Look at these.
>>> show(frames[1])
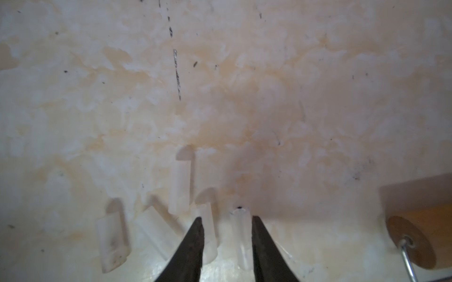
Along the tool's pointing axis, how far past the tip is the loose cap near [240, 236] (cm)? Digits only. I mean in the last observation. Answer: 1.6
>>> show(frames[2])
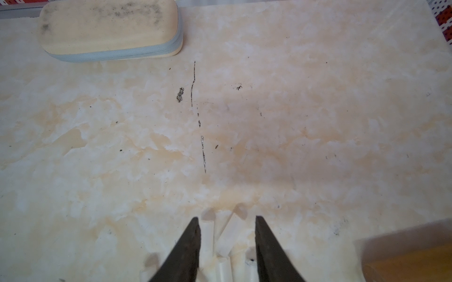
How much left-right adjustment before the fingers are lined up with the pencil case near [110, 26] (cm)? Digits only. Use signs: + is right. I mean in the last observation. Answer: -14.3
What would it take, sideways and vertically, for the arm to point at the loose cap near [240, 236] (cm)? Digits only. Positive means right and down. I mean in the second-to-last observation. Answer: (+1.0, +3.1)
